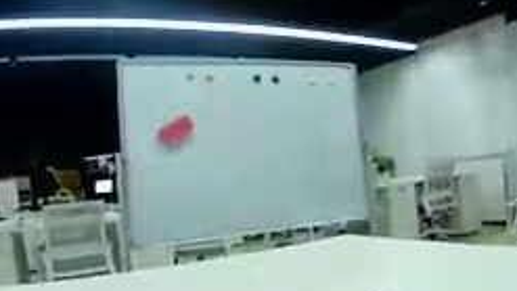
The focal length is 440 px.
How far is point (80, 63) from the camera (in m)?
5.160
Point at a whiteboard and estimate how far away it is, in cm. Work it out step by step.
Position in the image: (271, 153)
Edges: (232, 59), (247, 232)
Apparent size = √((247 - 232)² + (232 - 59)²) = 174 px
Actual size ≈ 58.3 cm
Depth = focal length × actual size / apparent size = 440 × 58.3 / 174 = 147.4 cm
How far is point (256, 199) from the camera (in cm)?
145.6
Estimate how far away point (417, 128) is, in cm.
567.0
